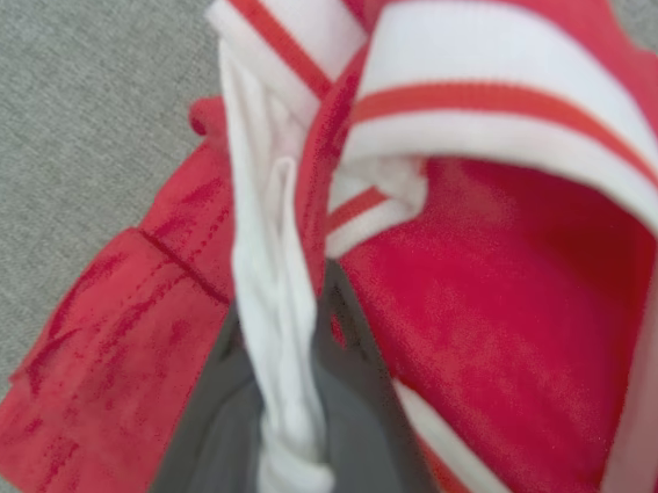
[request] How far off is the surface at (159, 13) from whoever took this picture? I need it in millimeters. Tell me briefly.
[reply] 148mm or so.
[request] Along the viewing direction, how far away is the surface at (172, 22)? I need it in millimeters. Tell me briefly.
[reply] I'd say 147mm.
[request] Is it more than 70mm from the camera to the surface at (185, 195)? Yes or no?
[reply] yes
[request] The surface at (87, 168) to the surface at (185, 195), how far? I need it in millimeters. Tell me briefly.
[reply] 29mm
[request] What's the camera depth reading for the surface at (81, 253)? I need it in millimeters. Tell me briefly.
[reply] About 144mm.
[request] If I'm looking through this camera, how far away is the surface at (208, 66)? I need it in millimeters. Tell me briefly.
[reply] 146mm from the camera.
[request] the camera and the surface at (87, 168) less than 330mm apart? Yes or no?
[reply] yes
